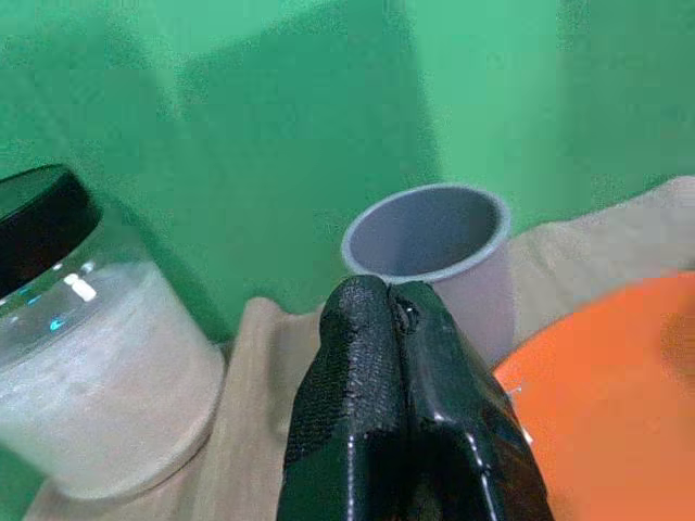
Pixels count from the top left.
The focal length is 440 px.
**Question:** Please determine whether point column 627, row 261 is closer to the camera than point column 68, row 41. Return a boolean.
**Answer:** false

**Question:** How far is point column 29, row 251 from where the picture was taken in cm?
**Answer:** Point column 29, row 251 is at a depth of 18.6 cm.

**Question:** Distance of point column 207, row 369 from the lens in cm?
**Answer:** Point column 207, row 369 sits 27.2 cm from the camera.

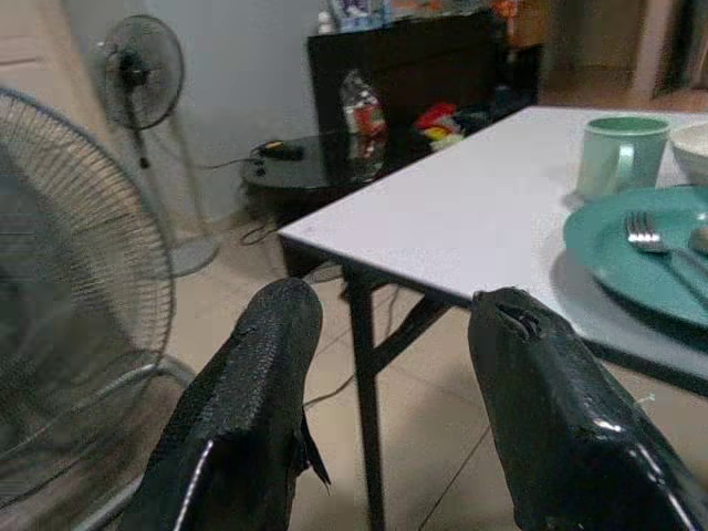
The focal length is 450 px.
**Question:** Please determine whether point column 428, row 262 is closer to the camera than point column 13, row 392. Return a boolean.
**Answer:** true

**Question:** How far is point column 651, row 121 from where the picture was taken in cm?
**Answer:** Point column 651, row 121 is at a depth of 46.3 cm.

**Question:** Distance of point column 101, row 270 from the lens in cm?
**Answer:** Point column 101, row 270 sits 53.0 cm from the camera.

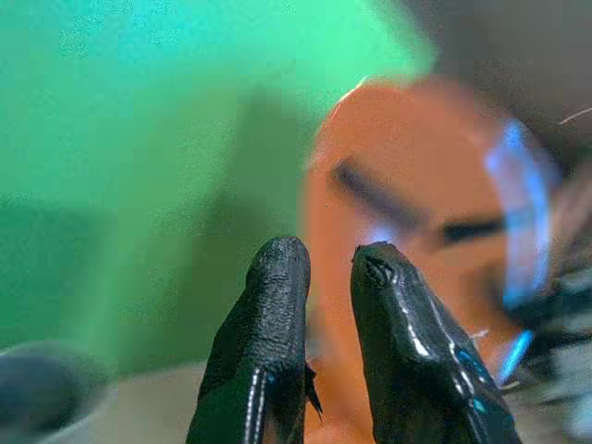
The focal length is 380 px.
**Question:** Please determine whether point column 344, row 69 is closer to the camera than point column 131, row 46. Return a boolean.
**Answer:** false

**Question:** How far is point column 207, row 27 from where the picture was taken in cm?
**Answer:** Point column 207, row 27 is at a depth of 30.2 cm.

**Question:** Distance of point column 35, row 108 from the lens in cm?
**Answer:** Point column 35, row 108 sits 24.7 cm from the camera.

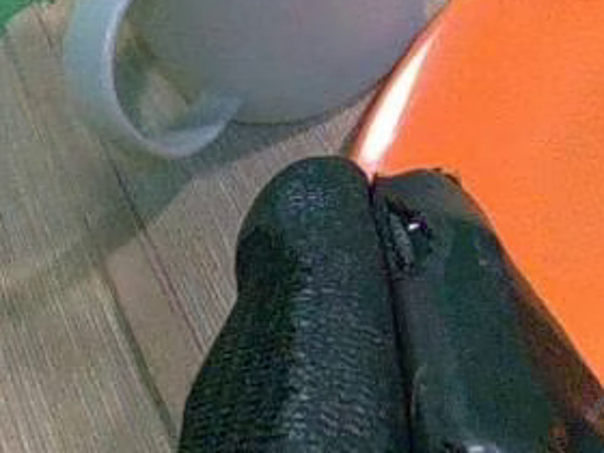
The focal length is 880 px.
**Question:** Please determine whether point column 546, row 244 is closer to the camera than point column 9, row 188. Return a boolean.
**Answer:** true

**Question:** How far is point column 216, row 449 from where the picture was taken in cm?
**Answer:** Point column 216, row 449 is at a depth of 6.4 cm.

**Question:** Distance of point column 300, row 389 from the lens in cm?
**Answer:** Point column 300, row 389 sits 6.3 cm from the camera.

